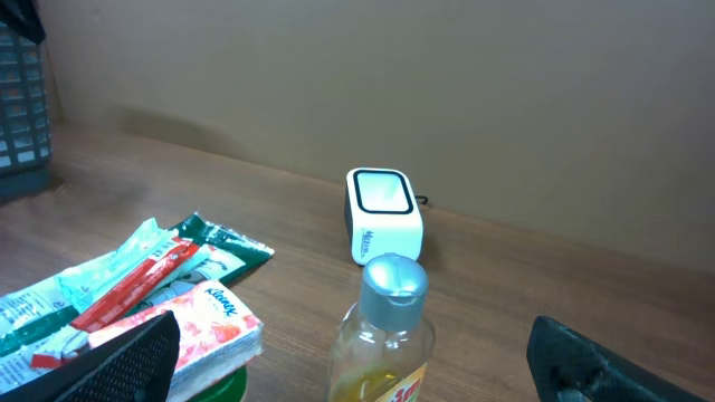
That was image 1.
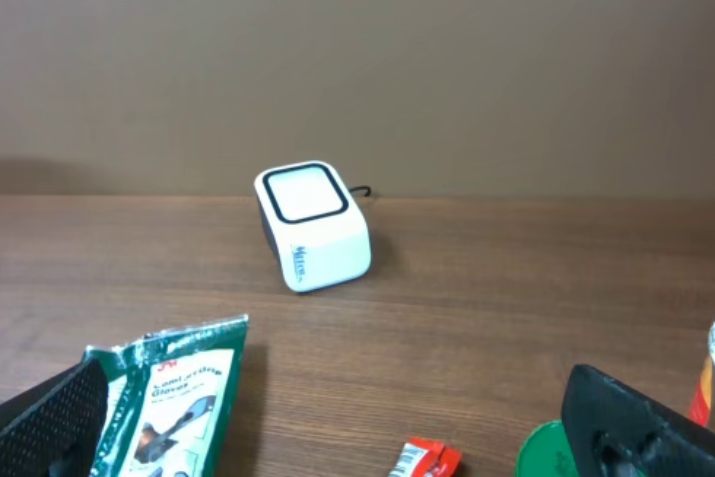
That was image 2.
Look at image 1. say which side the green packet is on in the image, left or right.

Left

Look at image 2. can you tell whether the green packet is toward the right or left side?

Left

